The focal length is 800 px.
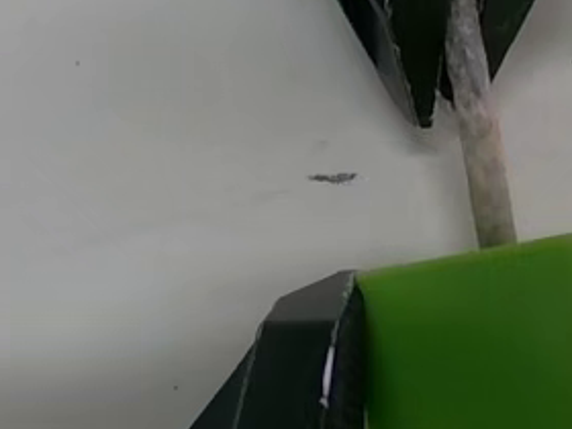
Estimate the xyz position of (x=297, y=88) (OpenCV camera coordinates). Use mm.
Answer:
(2, -18, 115)

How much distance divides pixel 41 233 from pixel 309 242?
0.04 meters

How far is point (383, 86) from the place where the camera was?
4.51 inches

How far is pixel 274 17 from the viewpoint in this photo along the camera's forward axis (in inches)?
4.66

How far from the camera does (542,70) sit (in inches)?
4.12

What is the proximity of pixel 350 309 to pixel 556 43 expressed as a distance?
4.9 cm

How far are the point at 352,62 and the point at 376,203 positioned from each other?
0.02m

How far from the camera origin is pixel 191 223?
113 millimetres

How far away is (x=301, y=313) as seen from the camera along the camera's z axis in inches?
3.29

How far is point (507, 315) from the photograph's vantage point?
3.18 inches

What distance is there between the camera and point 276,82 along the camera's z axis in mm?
116

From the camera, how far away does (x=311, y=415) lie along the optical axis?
0.07 m

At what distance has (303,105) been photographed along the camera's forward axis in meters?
0.12

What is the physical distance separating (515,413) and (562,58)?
5.1 centimetres

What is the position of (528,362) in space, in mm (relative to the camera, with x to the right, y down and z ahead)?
(25, 15, 79)

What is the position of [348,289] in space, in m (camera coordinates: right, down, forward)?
(0.007, 0.008, 0.090)
